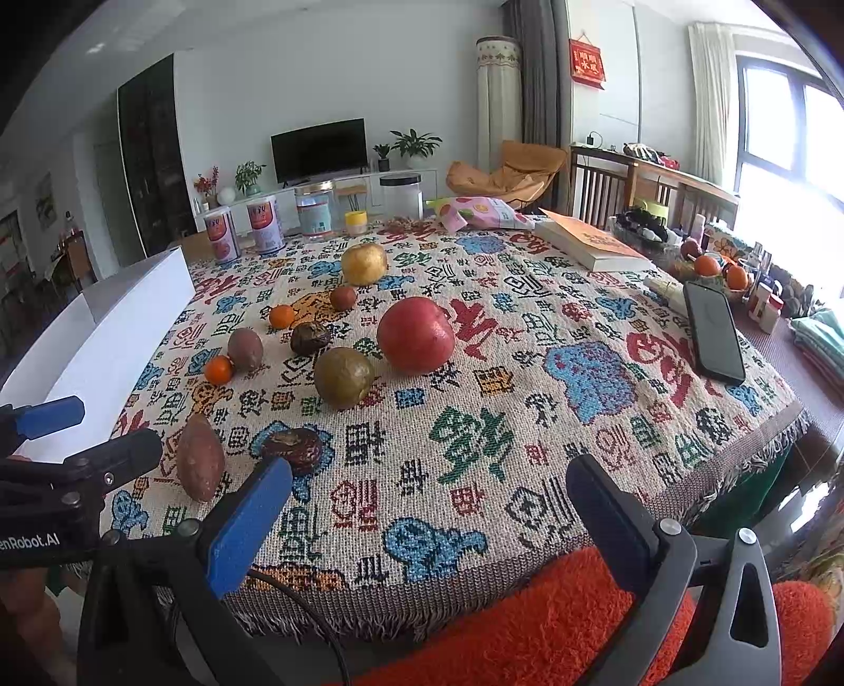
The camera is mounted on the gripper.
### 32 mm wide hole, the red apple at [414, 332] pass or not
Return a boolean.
false

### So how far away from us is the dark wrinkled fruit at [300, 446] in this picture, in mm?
207 mm

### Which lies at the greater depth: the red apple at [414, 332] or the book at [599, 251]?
the book

